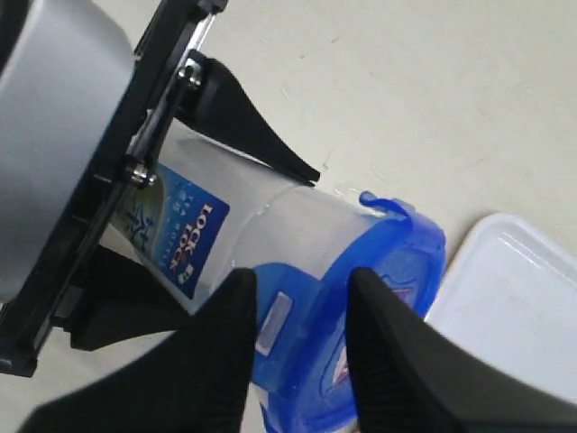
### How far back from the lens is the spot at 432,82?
0.312 m.

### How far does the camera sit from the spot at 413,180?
0.307 m, roughly.

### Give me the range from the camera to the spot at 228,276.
Roughly 0.111 m from the viewpoint.

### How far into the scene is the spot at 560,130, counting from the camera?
The depth is 0.336 m.

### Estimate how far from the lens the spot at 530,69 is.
Roughly 0.331 m.

